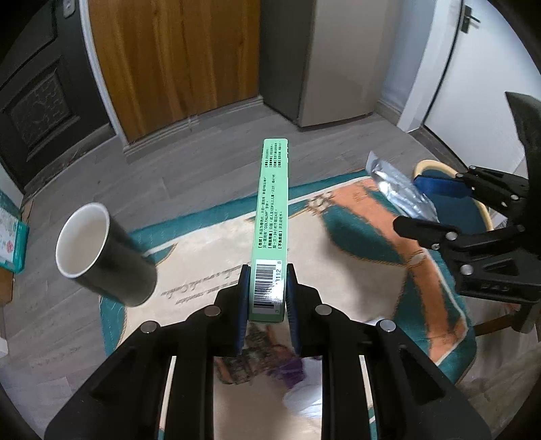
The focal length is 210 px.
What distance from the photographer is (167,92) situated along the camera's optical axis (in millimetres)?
578

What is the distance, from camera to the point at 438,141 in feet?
3.12

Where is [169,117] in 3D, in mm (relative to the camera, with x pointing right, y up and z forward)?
(-379, 402, 666)

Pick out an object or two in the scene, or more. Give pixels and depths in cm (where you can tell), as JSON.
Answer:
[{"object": "pack", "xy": [399, 190]}, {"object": "rug", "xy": [210, 257], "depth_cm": 25.5}, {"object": "green box", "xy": [272, 217], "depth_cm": 12.3}]

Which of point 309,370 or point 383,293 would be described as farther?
point 383,293

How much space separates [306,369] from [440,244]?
182 mm

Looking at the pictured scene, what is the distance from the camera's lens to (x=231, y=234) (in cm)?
27.2

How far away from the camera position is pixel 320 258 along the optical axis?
26.2cm

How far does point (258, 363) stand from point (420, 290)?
241 mm

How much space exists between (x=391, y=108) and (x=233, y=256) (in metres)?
1.21

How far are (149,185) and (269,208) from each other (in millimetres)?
660

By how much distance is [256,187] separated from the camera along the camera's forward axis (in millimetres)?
632

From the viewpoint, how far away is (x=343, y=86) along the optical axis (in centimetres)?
68.5

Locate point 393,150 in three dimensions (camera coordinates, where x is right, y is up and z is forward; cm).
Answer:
(58.1, 33.1, 79.7)

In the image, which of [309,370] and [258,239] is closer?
[258,239]

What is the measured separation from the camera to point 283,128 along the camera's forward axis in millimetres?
813

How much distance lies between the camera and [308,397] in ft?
0.47

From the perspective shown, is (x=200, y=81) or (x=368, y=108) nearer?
(x=200, y=81)
